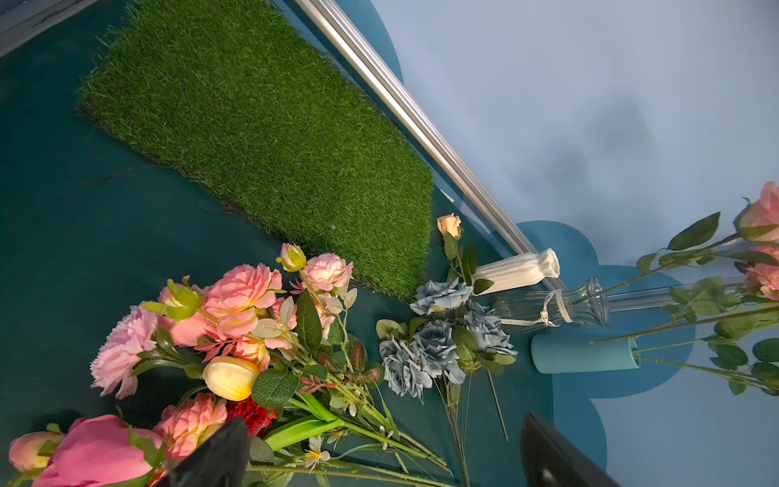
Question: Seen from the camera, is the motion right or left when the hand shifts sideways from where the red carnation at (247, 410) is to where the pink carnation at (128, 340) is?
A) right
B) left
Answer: B) left

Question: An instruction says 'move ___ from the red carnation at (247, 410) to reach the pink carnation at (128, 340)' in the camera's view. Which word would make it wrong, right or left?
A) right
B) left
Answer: A) right

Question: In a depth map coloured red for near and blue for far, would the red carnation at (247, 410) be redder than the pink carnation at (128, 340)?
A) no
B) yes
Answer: B) yes

